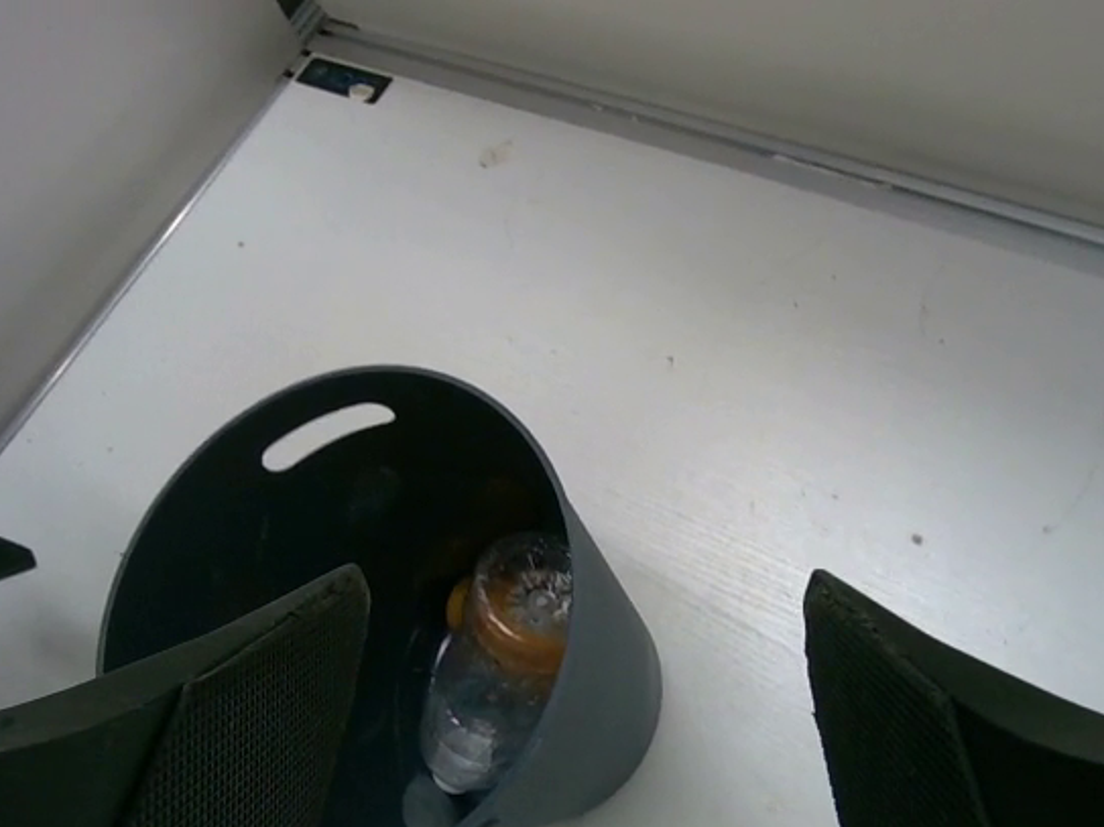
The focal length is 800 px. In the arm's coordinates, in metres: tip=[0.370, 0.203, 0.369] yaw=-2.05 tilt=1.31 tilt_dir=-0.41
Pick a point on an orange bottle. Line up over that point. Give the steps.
Orange bottle: at (511, 620)
Where the gripper would land: (746, 763)
Error right in the picture: about -0.104 m
Error up in the picture: about 0.060 m
Picture right, in the arm's axes = (cos(yaw), sin(yaw)) = (cos(-2.05), sin(-2.05)) = (-0.461, -0.887)
Picture up, in the arm's axes = (-sin(yaw), cos(yaw)) = (0.887, -0.461)
Move = error right * picture right + error up * picture up = -0.104 * (-0.461, -0.887) + 0.060 * (0.887, -0.461) = (0.101, 0.065) m
Target = tip + move = (0.370, 0.203) + (0.101, 0.065) = (0.471, 0.268) m
Length of the move = sqrt(0.101^2 + 0.065^2) = 0.120 m
Already lined up (within 0.02 m)? 0.120 >= 0.02, so no
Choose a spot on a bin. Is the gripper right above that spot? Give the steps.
Bin: at (606, 702)
Where the gripper would land: (746, 763)
Error right in the picture: about -0.041 m
Error up in the picture: about 0.009 m
Picture right, in the arm's axes = (cos(yaw), sin(yaw)) = (cos(-2.05), sin(-2.05)) = (-0.461, -0.887)
Picture up, in the arm's axes = (-sin(yaw), cos(yaw)) = (0.887, -0.461)
Move = error right * picture right + error up * picture up = -0.041 * (-0.461, -0.887) + 0.009 * (0.887, -0.461) = (0.027, 0.032) m
Target = tip + move = (0.370, 0.203) + (0.027, 0.032) = (0.397, 0.235) m
Length of the move = sqrt(0.027^2 + 0.032^2) = 0.042 m
Lined up (within 0.02 m)? 0.042 >= 0.02, so no
